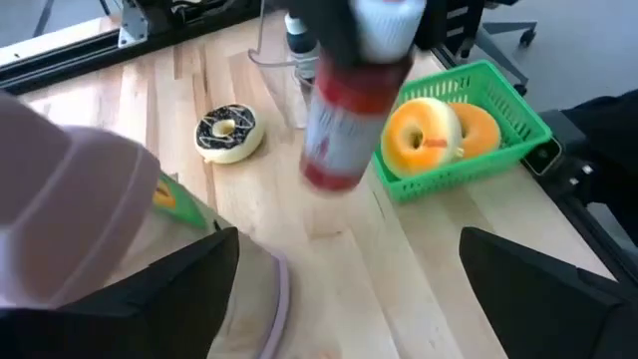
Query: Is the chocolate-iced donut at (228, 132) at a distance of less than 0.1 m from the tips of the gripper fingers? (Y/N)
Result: N
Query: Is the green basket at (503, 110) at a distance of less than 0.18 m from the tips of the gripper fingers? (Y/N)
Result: N
